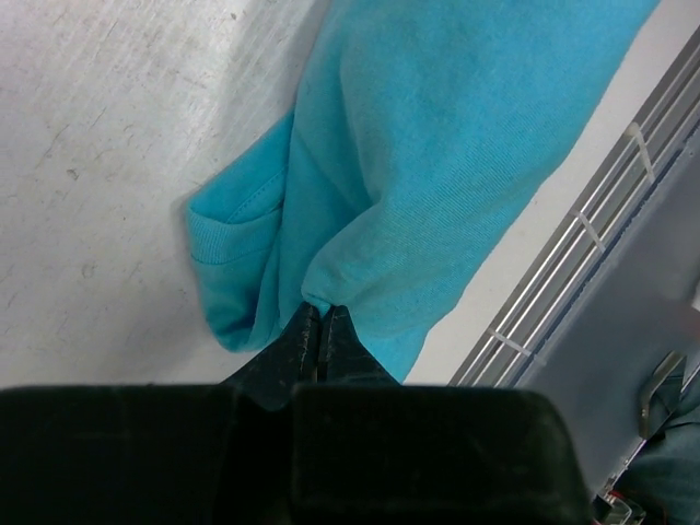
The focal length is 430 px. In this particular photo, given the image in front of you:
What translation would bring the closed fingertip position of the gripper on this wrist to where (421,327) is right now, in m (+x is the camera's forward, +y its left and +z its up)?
(0.004, -0.034, -0.005)

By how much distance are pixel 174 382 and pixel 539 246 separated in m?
0.233

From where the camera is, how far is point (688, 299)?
1.655 feet

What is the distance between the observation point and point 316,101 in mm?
141

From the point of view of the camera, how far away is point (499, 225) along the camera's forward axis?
126 mm

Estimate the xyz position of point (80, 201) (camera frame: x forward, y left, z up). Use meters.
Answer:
(0.132, 0.081, 0.020)

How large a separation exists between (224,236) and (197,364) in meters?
0.063

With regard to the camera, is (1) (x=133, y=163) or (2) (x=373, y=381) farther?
(1) (x=133, y=163)

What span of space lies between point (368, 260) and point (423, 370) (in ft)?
0.540

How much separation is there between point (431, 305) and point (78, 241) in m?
0.117

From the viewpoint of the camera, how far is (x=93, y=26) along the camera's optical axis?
0.384 ft

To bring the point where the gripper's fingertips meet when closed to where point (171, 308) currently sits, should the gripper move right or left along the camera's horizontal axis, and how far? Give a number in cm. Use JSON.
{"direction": "left", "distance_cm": 5.9}

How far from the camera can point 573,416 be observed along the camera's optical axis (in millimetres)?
446

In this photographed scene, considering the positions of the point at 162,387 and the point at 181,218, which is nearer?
the point at 162,387

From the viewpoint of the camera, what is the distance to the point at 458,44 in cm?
10.5

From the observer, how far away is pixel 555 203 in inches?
10.69

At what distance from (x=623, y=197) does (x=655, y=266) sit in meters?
0.130

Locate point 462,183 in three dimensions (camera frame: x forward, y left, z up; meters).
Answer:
(0.111, -0.031, 0.022)

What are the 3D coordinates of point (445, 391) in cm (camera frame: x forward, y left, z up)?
(3.4, -0.8, -1.0)

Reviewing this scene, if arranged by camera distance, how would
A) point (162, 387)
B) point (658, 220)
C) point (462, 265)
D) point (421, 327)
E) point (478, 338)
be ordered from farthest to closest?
1. point (658, 220)
2. point (478, 338)
3. point (421, 327)
4. point (462, 265)
5. point (162, 387)

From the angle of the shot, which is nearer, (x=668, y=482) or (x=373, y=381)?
(x=373, y=381)

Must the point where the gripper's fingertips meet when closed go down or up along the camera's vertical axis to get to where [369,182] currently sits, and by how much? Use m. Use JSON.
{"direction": "up", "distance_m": 0.040}

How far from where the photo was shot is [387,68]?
11.3cm

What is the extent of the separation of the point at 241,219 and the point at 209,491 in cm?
12.9

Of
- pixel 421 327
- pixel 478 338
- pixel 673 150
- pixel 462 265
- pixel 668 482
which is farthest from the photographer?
pixel 668 482

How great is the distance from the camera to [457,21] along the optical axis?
0.105 m

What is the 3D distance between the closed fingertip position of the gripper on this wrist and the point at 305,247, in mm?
25
